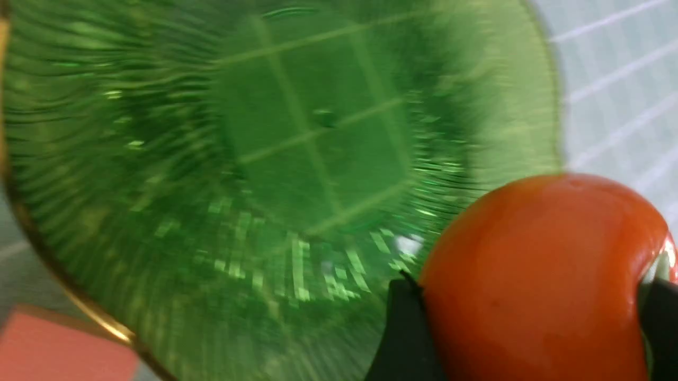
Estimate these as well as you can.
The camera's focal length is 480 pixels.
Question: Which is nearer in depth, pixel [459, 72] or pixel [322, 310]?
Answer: pixel [322, 310]

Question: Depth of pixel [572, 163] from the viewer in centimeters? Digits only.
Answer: 35.8

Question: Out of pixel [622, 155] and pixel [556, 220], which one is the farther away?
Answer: pixel [622, 155]

